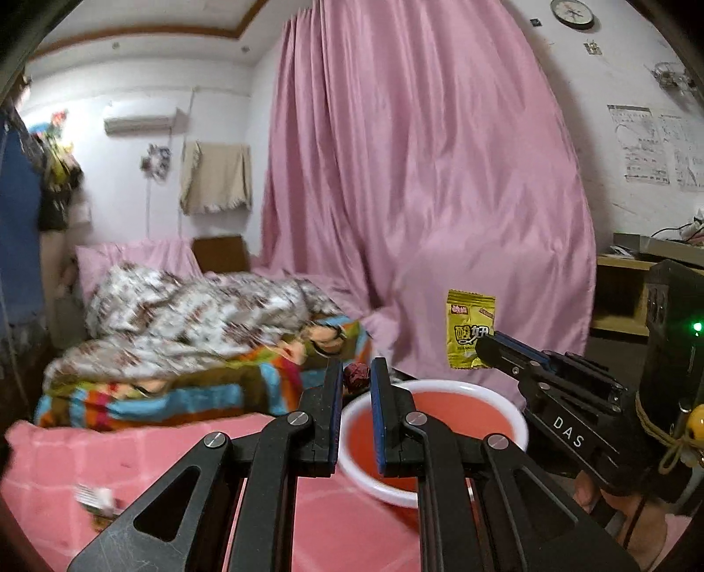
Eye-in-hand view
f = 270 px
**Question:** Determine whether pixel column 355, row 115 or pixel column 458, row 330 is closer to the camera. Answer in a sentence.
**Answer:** Of pixel column 355, row 115 and pixel column 458, row 330, the lower depth value goes to pixel column 458, row 330.

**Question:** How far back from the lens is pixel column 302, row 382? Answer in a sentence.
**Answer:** The camera is separated from pixel column 302, row 382 by 720 millimeters.

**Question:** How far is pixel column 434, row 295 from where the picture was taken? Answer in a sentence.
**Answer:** The scene depth at pixel column 434, row 295 is 675 millimeters.

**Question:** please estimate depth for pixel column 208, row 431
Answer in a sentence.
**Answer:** The distance between the lens and pixel column 208, row 431 is 293 millimeters.

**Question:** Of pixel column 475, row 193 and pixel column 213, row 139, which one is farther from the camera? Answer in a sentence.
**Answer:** For pixel column 213, row 139 versus pixel column 475, row 193, the deeper object is pixel column 213, row 139.

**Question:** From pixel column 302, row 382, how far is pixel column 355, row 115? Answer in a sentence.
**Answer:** As the crow flies, pixel column 302, row 382 to pixel column 355, row 115 is 1297 millimeters.

